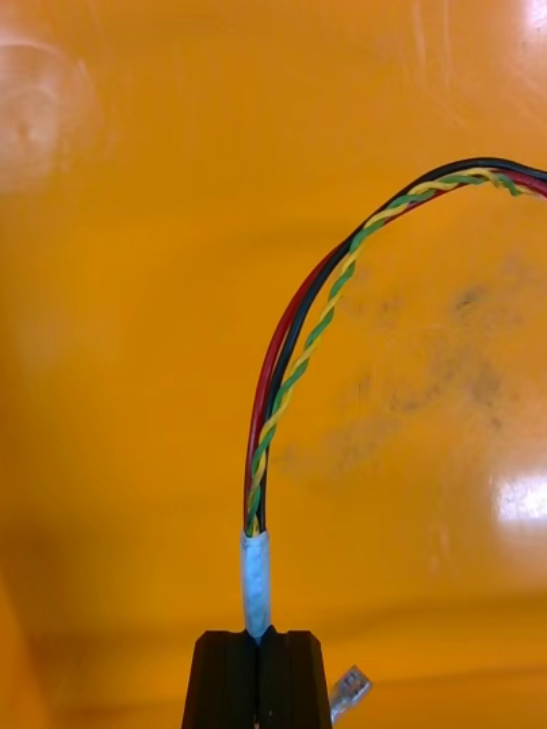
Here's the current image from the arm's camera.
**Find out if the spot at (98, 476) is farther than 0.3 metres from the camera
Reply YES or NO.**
NO

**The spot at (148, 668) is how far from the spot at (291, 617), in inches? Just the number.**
2.4

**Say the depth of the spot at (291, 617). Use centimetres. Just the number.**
19.5

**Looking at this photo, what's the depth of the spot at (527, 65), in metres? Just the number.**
0.138

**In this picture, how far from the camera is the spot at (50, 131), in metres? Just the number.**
0.137

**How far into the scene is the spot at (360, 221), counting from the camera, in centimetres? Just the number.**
14.9

